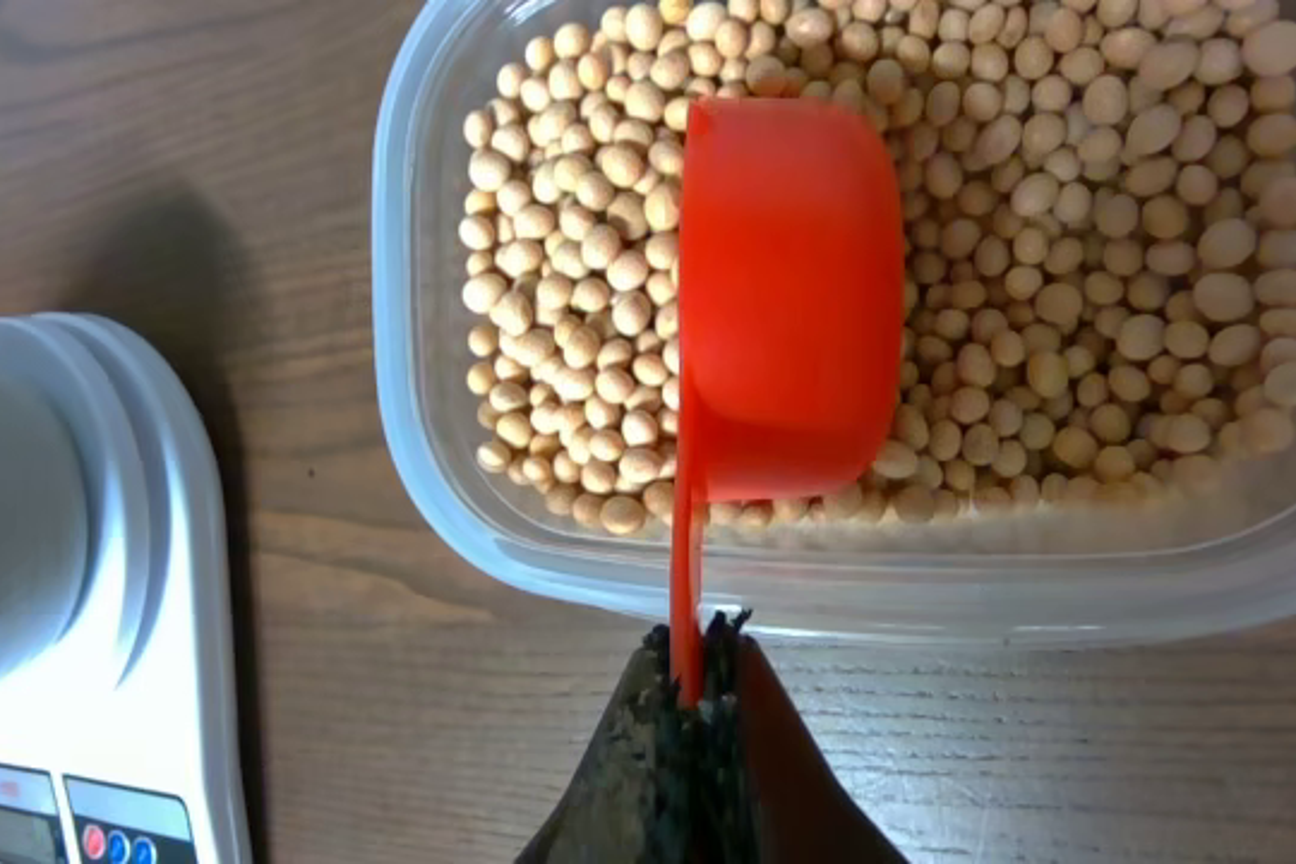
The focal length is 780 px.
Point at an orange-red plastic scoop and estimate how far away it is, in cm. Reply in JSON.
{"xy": [788, 212], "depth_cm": 10.0}
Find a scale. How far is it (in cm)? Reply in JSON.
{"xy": [90, 745], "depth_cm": 26.2}
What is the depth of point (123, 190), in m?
0.29
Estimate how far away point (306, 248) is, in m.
0.25
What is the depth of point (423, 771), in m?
0.23
